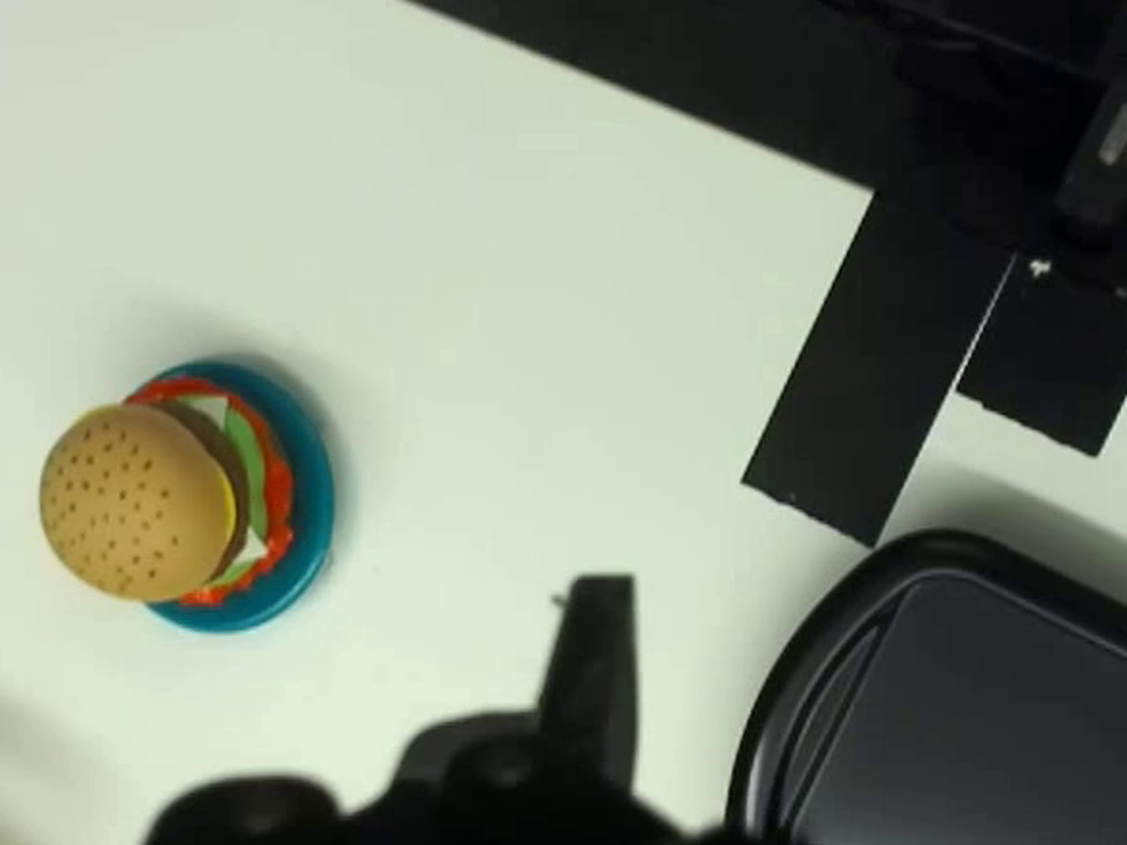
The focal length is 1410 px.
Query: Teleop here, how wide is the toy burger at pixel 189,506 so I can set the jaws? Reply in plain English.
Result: 9.7cm or so.
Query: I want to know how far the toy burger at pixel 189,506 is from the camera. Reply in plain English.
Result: It's 47.3cm away.
